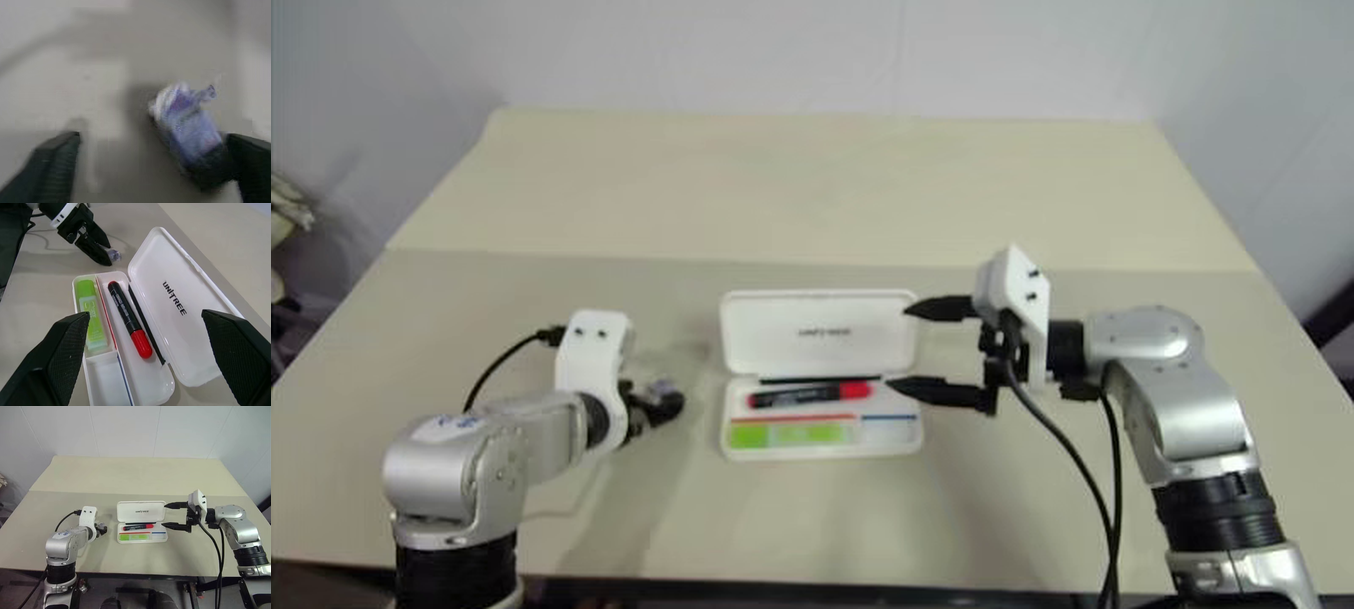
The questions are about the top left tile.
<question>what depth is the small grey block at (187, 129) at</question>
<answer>9.1 cm.</answer>
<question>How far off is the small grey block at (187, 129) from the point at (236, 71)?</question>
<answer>4.2 cm.</answer>
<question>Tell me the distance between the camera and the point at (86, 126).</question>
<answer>10.7 cm.</answer>
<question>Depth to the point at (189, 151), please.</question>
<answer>8.9 cm.</answer>
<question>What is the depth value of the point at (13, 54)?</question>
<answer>11.2 cm.</answer>
